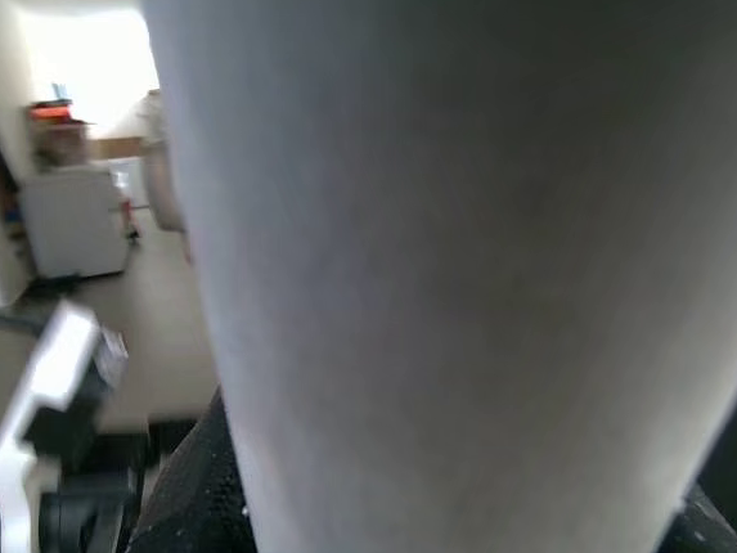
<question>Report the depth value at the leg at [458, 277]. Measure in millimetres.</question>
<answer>47 millimetres</answer>
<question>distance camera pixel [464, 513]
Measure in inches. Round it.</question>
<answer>2 inches</answer>
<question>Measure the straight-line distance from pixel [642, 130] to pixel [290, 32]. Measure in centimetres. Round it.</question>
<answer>3 centimetres</answer>
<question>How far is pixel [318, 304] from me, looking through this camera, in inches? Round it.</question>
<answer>2 inches</answer>
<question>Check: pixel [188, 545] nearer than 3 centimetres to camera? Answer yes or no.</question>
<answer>No</answer>
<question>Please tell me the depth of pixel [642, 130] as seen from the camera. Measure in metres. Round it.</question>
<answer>0.04 metres</answer>
